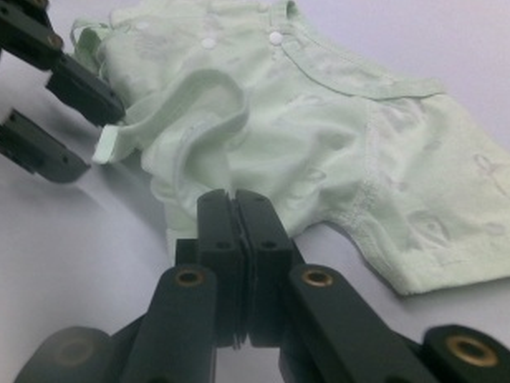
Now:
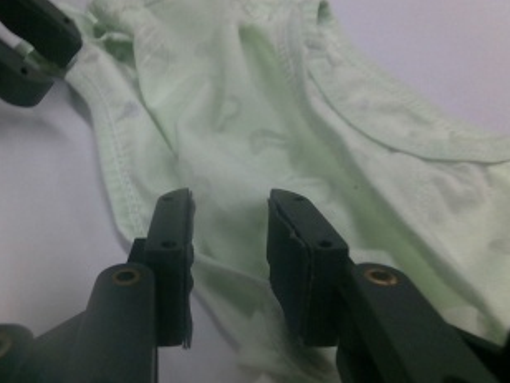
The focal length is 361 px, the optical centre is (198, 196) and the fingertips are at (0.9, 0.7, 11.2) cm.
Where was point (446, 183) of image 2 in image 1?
[391, 112]
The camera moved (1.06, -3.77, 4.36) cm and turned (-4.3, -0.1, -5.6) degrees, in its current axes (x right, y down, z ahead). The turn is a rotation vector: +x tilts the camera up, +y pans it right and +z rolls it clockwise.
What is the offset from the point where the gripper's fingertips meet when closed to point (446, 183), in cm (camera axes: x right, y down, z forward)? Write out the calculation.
Same point in image 1: (391, 112)
Lens distortion: small
Without the rotation = (391, 112) rotated by (4.3, 0.1, 5.6) degrees = (404, 103)
Disparity in y = 103 - 183 = -80 px
Pixels from centre = 103 - 196 = -93 px
Depth = (focal length × move down - pixels from centre × move ahead) / disparity = (361 × (-3.77) - (-93) × 4.36) / (-80) = (-1360.97 - (-405.48)) / (-80) = -955.49 / (-80) = 11.9 cm
Right of the camera = (x - centre x) × depth / focal length = (446 - 198) × 11.9 / 361 = 8.2 cm
Down from the camera = (y - centre y) × depth / focal length = (183 - 196) × 11.9 / 361 = -0.4 cm
Offset = (right, down, depth) - fingertips = (8.2, -0.4, 11.9) - (0.9, 0.7, 11.2) = (7.3, -1.1, 0.7) cm
Is that point where the fingertips would close? no
